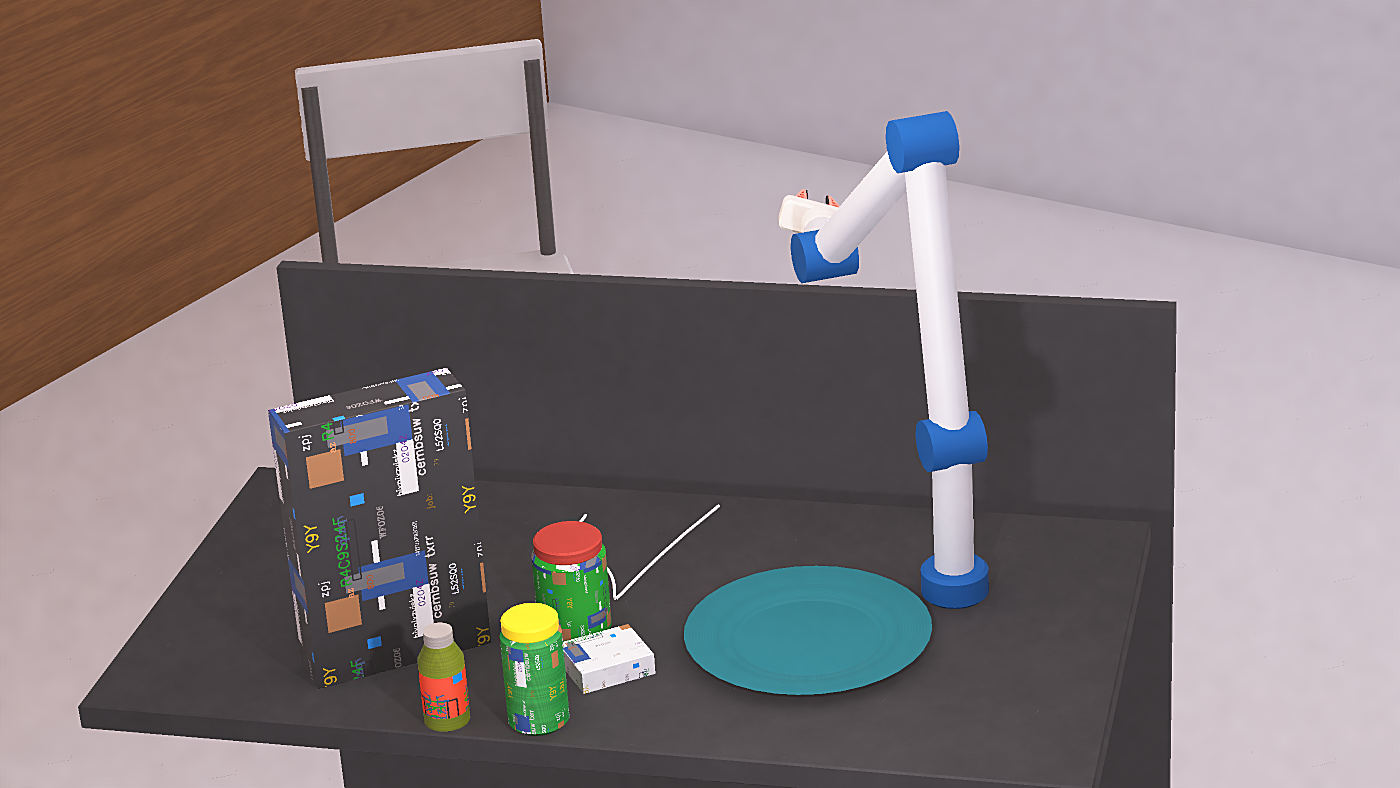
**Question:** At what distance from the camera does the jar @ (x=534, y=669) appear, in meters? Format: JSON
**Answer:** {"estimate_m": 3.10}

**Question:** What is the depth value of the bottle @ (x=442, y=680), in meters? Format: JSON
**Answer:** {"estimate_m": 3.14}

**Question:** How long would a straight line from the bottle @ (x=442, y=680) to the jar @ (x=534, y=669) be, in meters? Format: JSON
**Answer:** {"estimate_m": 0.10}

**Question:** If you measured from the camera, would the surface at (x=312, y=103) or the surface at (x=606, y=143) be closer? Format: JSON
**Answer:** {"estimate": "surface at (x=312, y=103)"}

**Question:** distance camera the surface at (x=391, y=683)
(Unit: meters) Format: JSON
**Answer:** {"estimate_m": 3.25}

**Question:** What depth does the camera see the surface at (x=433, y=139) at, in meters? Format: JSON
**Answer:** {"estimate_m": 5.30}

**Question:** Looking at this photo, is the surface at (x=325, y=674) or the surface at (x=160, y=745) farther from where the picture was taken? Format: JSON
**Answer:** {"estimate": "surface at (x=160, y=745)"}

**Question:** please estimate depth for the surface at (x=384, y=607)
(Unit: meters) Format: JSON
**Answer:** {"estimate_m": 3.24}

